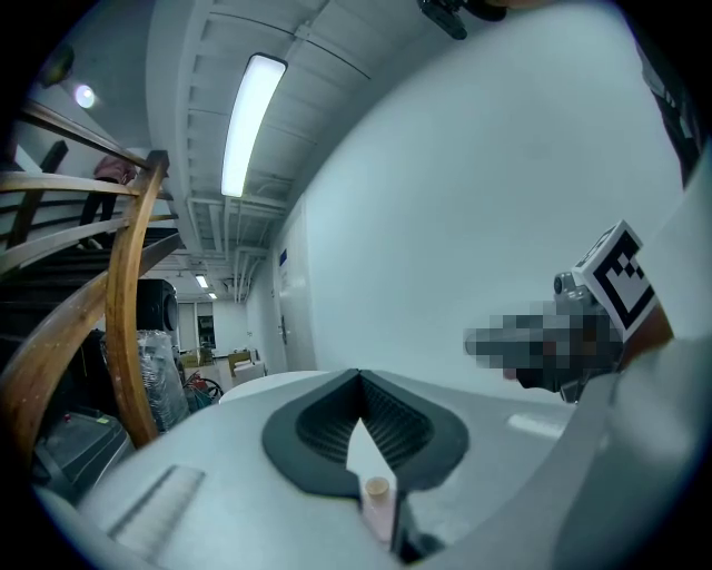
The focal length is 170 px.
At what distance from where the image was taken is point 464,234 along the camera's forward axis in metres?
0.422

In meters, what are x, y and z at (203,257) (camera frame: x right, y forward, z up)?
(-2.551, 2.176, 0.462)

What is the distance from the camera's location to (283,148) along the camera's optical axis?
1.153 meters

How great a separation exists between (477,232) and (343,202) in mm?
691

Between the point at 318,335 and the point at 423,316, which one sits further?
the point at 318,335

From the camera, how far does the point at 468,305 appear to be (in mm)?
418

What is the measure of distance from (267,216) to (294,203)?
469 mm

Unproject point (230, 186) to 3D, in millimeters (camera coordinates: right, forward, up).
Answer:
(-1037, 1062, 812)

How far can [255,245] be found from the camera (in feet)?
7.583

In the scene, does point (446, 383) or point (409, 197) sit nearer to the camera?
point (446, 383)

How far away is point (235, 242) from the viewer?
2.203m

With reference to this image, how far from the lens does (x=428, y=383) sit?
49.9 centimetres

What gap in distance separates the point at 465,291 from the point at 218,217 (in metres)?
2.262

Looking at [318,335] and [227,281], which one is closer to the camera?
[318,335]

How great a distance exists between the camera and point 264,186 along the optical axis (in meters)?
1.414

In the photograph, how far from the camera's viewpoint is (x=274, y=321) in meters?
2.081

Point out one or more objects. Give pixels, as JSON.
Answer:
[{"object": "bottle", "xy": [376, 507]}]

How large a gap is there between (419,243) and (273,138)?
58.57 inches
